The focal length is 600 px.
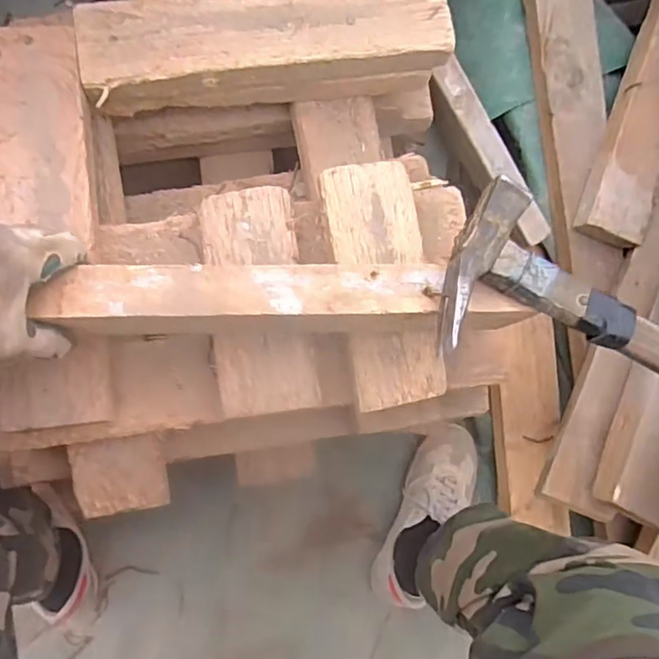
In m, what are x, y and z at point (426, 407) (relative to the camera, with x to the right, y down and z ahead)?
(0.097, 0.079, 0.605)

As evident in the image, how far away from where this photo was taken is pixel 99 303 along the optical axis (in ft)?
1.360

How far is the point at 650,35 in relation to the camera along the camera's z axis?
791mm

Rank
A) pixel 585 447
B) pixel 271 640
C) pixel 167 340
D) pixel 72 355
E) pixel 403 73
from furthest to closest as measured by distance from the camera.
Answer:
pixel 271 640, pixel 585 447, pixel 403 73, pixel 167 340, pixel 72 355

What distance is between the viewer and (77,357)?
48.8 centimetres

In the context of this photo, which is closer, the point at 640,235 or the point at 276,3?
the point at 276,3

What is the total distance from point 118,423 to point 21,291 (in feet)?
0.572

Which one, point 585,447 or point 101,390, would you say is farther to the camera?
point 585,447

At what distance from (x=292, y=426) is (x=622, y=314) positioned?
336mm

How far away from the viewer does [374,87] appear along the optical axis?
63.5 cm

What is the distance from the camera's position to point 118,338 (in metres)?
0.523

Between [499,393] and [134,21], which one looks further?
[499,393]

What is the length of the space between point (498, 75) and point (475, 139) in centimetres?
12.6

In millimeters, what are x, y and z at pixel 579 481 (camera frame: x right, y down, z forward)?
(291, 177, 707)

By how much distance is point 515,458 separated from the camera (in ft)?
2.788

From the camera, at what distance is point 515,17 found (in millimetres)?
824

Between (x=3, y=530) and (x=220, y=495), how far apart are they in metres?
0.323

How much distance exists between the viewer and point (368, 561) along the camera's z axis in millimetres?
862

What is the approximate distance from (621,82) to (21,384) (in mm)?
811

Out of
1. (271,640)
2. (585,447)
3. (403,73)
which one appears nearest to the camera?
(403,73)

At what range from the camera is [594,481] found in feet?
2.262

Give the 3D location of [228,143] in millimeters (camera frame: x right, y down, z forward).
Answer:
(-119, -217, 700)

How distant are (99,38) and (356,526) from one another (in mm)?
691
